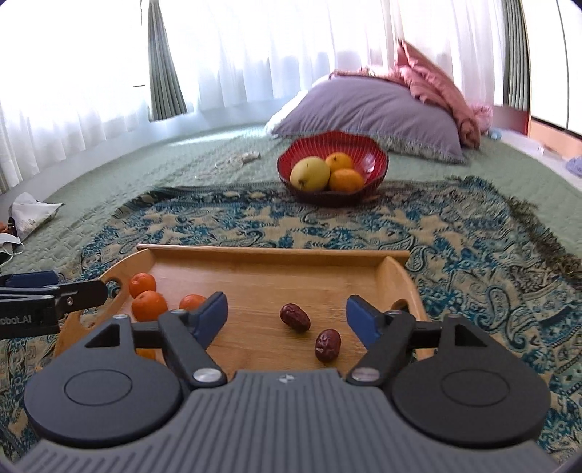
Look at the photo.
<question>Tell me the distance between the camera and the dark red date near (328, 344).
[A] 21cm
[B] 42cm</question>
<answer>A</answer>
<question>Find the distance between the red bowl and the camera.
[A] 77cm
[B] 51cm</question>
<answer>B</answer>
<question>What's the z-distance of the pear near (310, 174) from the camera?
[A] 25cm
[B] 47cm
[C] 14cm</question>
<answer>B</answer>
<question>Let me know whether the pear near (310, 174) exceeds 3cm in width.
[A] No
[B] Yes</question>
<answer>B</answer>
